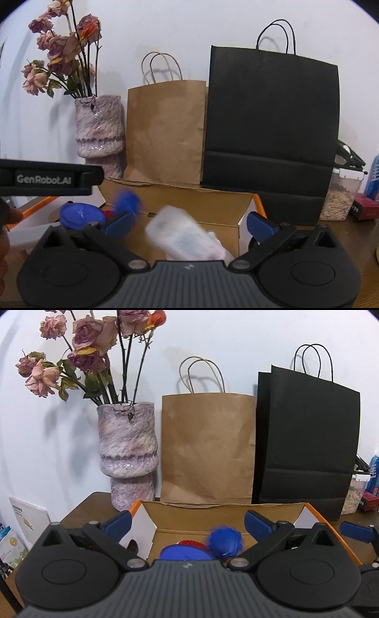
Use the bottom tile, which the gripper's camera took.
In this photo, of the blue lid seen at 185,552 and the brown paper bag seen at 208,447, the more distant one is the brown paper bag.
The distance from the camera to the point at 325,476 is two hundred ninety-eight millimetres.
The depth at the black paper bag seen at 305,447 is two hundred ninety-one millimetres.
The point at 199,420 sits deeper in the scene than the point at 145,512, by fifty-three millimetres.
Comparing the point at 56,359 with the point at 233,504, the object at greater depth is the point at 56,359.
In camera coordinates, the open cardboard box seen at 213,513 has a depth of three hundred five millimetres.
The 3D distance between the point at 233,504 and the brown paper bag seen at 208,447 comes to one hundred twenty-five millimetres.
From the look of it, the point at 111,442 is three hundred ten millimetres from the camera.
